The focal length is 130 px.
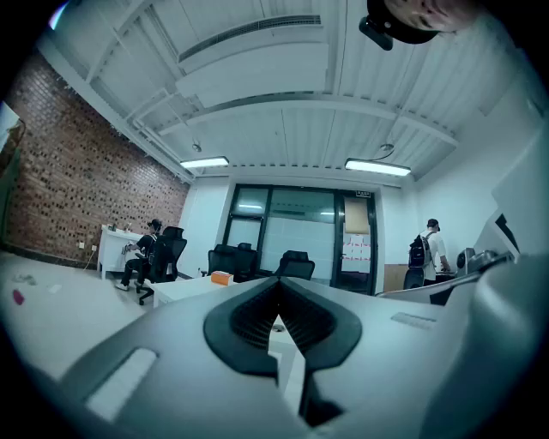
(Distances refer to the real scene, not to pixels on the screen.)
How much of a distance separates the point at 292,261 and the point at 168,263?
1724 millimetres

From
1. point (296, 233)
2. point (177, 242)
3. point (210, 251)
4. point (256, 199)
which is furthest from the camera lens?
point (256, 199)

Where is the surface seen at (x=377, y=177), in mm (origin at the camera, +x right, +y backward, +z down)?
(2208, -2354, -819)

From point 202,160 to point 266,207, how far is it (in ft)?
5.499

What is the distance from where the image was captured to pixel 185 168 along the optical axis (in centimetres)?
291.0

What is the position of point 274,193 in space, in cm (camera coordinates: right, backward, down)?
(-3.6, -311.4, -53.4)

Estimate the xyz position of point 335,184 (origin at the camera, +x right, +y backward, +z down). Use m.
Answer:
(1.320, -2.677, -0.676)

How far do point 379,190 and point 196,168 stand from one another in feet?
14.522

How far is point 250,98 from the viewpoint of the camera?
52.37 inches

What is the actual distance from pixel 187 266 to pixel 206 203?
5.169ft

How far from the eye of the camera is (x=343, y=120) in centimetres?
146.0

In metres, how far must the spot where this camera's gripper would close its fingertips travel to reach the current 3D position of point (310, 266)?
1.760

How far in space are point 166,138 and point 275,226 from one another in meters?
3.120

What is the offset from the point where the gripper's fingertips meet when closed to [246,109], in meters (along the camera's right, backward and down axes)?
(-0.384, -1.225, -1.392)

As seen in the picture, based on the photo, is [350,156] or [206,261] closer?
[350,156]

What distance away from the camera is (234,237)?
2910 mm

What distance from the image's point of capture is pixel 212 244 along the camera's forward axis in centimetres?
259.8

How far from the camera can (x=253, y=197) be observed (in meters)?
3.164

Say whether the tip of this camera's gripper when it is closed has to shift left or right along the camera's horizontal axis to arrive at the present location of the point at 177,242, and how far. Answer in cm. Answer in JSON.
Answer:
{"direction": "left", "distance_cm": 137.3}

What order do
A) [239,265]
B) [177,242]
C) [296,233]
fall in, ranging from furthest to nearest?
[296,233], [239,265], [177,242]

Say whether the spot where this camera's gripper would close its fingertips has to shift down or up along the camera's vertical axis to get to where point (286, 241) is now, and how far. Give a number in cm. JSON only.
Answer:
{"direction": "down", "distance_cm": 51.4}

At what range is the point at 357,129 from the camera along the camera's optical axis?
1.543 metres

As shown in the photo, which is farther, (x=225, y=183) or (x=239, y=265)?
(x=225, y=183)

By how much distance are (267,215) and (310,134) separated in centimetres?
188.7

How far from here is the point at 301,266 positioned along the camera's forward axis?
5.625ft

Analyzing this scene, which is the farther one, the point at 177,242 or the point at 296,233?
the point at 296,233

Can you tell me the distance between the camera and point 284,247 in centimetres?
270.3
